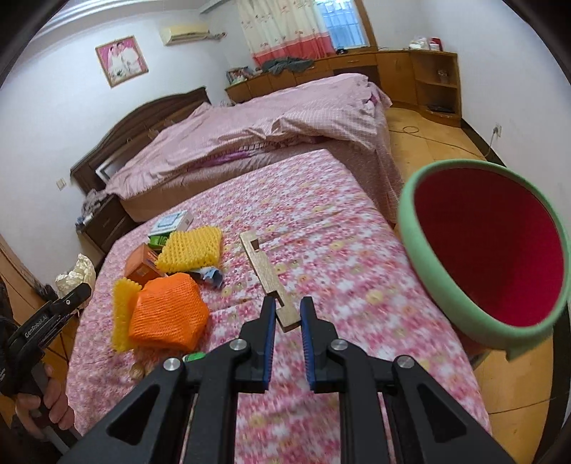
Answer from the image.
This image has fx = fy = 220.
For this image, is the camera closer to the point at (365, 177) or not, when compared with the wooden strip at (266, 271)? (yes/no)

No

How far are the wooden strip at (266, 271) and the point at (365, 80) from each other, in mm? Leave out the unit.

1938

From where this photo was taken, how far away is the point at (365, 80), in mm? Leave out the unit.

1322

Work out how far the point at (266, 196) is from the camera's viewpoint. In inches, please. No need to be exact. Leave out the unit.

13

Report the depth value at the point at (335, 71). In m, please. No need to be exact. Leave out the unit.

2.11

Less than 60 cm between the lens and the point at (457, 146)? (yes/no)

No

